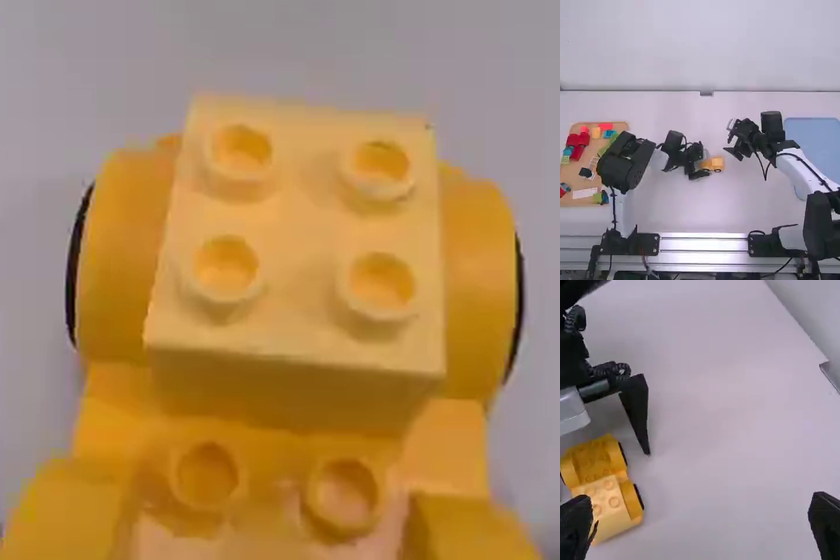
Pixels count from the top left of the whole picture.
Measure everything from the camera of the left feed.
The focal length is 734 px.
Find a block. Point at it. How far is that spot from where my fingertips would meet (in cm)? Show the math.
Where the fingertips would meet: at (234, 540), depth: about 9.5 cm
Block: at (300, 242), depth: about 8.3 cm
Ahead = object depth - fingertip depth = 8.3 - 9.5 = -1.2 cm
Right of the fingertips: about 0.7 cm
Down from the fingertips: about -3.8 cm
Total distance = sqrt(ahead^2 + right^2 + down^2) = sqrt((-1.2)^2 + 0.7^2 + (-3.8)^2) = 4.0 cm
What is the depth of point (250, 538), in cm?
8.1
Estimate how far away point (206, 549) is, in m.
0.080
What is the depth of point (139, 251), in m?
0.091
